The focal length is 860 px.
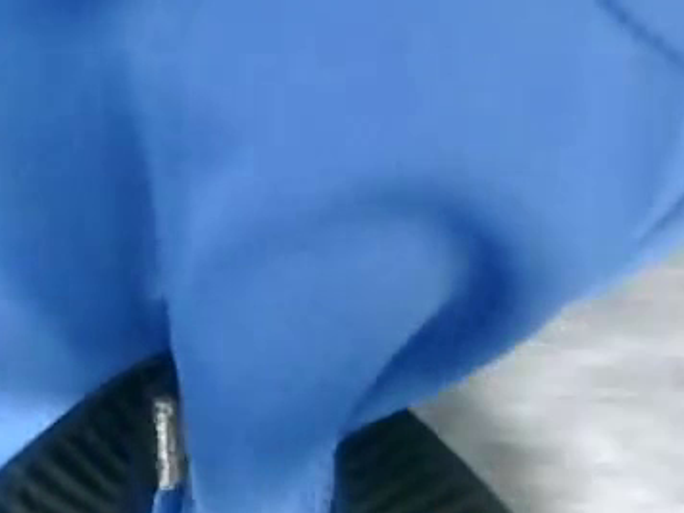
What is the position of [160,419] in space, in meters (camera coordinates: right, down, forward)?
(-0.025, 0.022, 0.118)

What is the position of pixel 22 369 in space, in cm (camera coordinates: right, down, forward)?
(-5.0, 1.8, 13.5)

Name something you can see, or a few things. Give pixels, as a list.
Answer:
- blue shirt (248, 66)

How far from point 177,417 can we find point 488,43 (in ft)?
0.214

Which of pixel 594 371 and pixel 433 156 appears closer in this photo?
pixel 433 156

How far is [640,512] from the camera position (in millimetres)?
141

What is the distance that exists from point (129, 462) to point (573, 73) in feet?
0.234

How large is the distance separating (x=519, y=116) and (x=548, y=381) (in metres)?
0.043

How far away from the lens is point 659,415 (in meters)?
0.132

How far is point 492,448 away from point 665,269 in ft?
0.125

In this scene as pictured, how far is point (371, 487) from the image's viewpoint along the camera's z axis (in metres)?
0.103

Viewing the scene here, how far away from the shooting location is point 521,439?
13.4cm

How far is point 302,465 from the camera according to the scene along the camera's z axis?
0.380ft

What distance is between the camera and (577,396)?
0.429ft

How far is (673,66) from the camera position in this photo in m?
0.104

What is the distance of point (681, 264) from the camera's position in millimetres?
118

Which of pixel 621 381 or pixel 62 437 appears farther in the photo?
pixel 621 381
